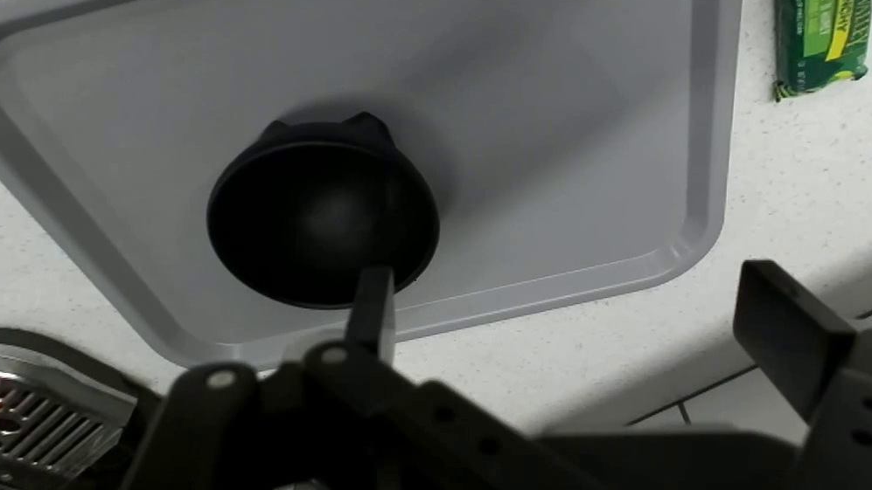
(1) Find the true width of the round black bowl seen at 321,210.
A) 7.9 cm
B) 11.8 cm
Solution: B
